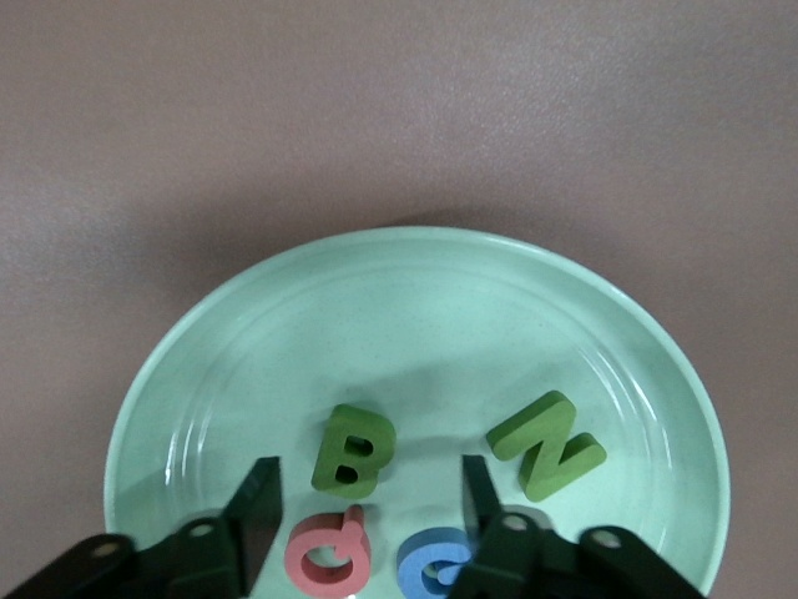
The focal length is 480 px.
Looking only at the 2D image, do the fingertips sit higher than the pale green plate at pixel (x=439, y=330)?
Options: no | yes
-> no
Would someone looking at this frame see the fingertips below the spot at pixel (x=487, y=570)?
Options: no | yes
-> no
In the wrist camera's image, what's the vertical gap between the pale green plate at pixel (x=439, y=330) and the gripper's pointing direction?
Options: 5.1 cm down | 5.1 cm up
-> 5.1 cm up
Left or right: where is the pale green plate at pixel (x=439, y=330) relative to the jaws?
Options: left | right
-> right
